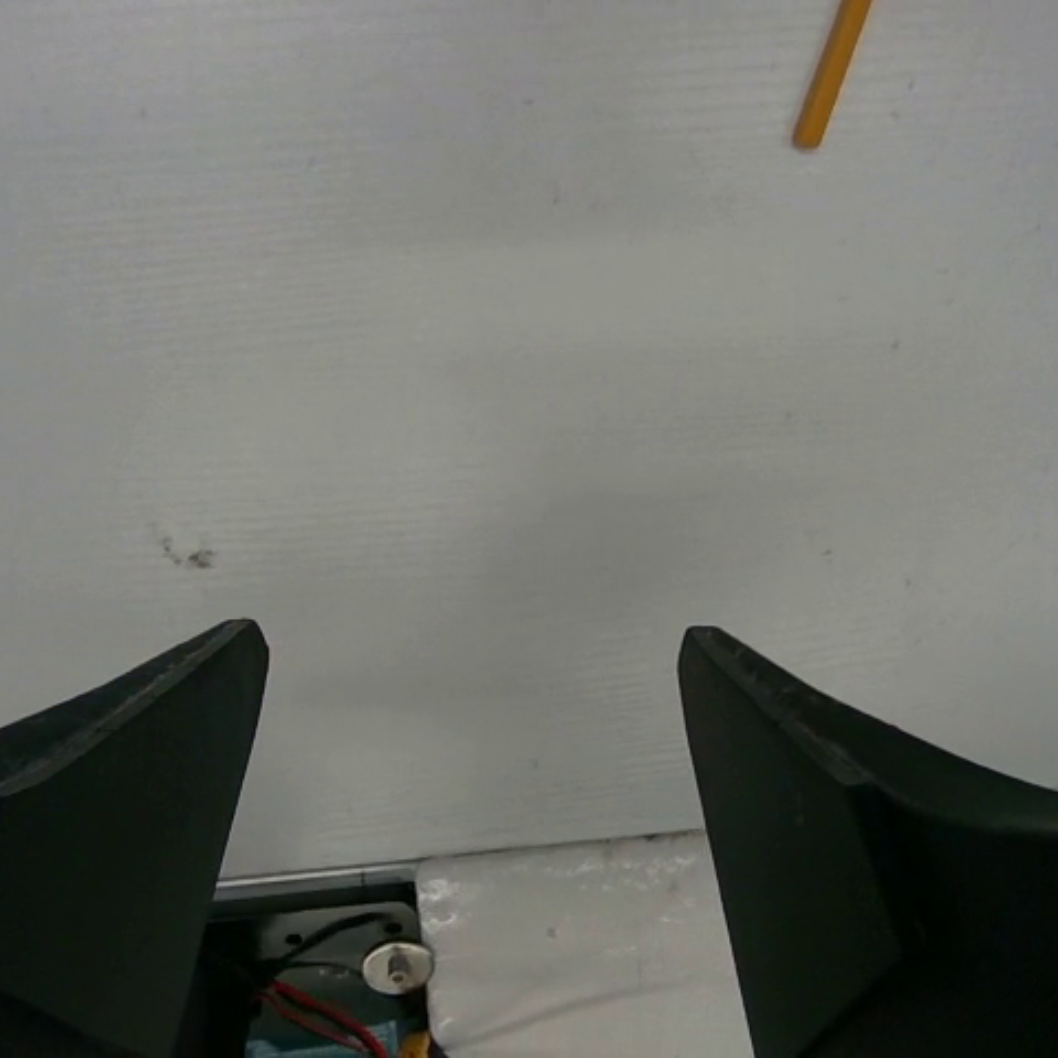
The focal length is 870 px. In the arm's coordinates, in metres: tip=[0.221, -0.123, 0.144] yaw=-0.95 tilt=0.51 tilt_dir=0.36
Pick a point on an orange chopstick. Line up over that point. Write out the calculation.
Orange chopstick: pixel (827, 67)
Going straight down, the gripper lands at: (426, 439)
Error right in the image ≈ 0.113 m
Error up in the image ≈ 0.105 m
Image right, in the arm's axes = (cos(yaw), sin(yaw)) = (cos(-0.95), sin(-0.95)) = (0.582, -0.813)
Image up, in the arm's axes = (-sin(yaw), cos(yaw)) = (0.813, 0.582)
Move = error right × image right + error up × image up = 0.113 × (0.582, -0.813) + 0.105 × (0.813, 0.582) = (0.151, -0.031) m
Goal = tip + move = (0.221, -0.123) + (0.151, -0.031) = (0.372, -0.154) m
Distance to move = √(0.151² + (-0.031)²) = 0.154 m
Lined up before the move (within 0.02 m)? 0.154 ≥ 0.02, so no
